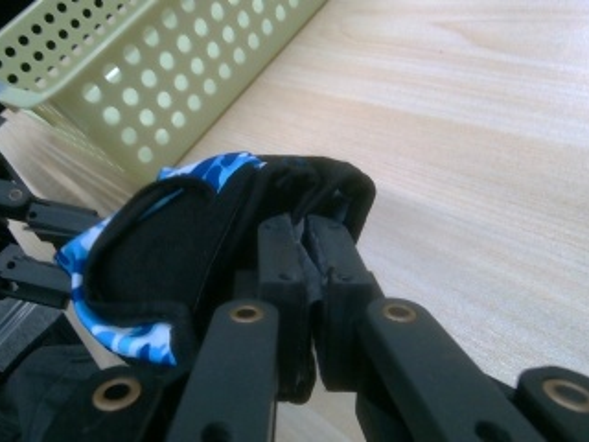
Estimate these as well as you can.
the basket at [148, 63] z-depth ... 0.212 m
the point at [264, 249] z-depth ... 0.083 m
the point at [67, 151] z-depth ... 0.325 m
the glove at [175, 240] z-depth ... 0.105 m
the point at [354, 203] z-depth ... 0.101 m
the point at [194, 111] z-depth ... 0.246 m
